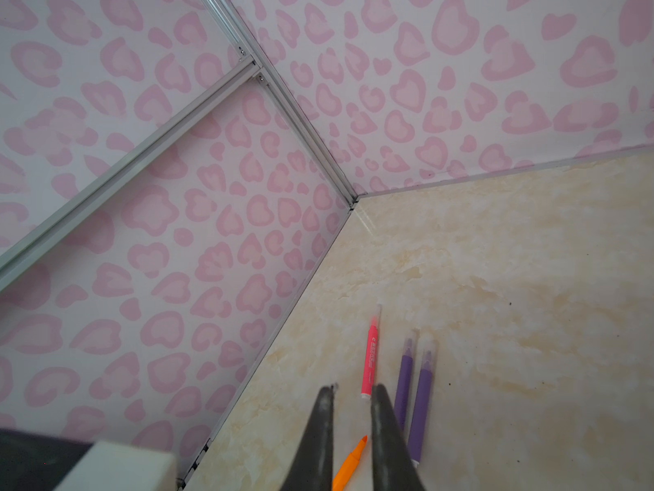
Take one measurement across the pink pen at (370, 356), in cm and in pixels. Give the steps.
True size ≈ 14.6 cm
Opposite edges: (366, 398), (377, 304)
Apparent size = √((377 − 366)² + (398 − 304)²) = 95 px
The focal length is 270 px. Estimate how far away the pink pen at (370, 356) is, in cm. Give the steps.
Depth = focal length × true size ÷ apparent size = 270 × 14.6 ÷ 95 = 41.5 cm
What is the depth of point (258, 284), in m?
0.66
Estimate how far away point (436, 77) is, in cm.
48.3
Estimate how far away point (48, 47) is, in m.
0.42
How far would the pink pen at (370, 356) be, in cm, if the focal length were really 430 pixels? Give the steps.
Depth = focal length × true size ÷ apparent size = 430 × 14.6 ÷ 95 = 66.1 cm
